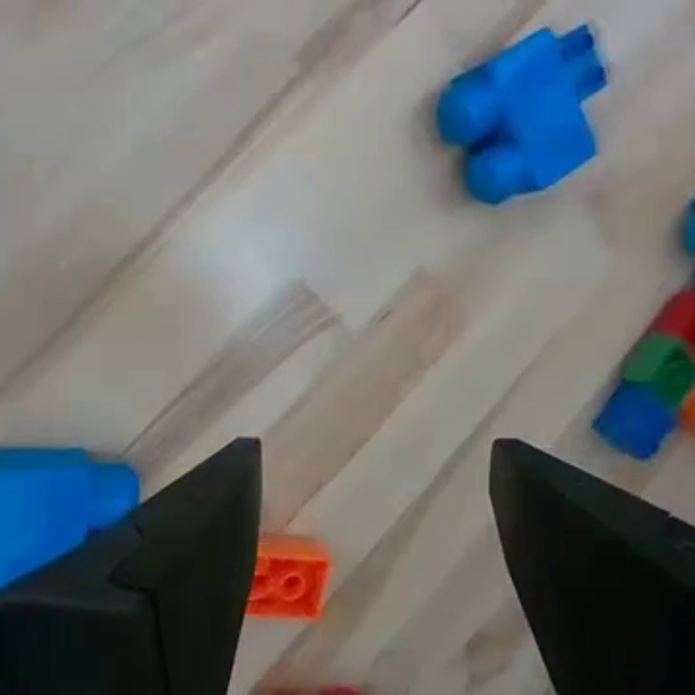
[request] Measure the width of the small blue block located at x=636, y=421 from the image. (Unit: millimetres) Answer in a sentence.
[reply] The breadth of the small blue block located at x=636, y=421 is about 36 mm.
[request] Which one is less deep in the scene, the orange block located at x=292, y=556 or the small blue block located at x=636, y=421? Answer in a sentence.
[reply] Of the two, the orange block located at x=292, y=556 and the small blue block located at x=636, y=421, the one nearest the camera is the orange block.
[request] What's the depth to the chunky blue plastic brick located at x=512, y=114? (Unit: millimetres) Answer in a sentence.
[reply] The depth of the chunky blue plastic brick located at x=512, y=114 is 279 mm.
